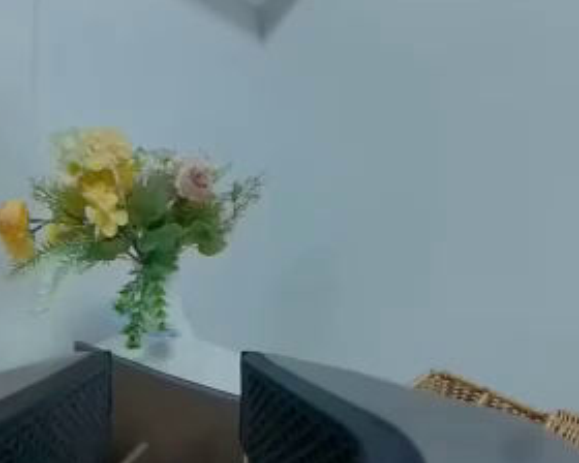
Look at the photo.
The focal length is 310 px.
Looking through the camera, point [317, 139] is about 110.9 cm away.
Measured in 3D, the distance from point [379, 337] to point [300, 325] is 29.1 cm.
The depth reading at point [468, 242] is 99.0 cm.
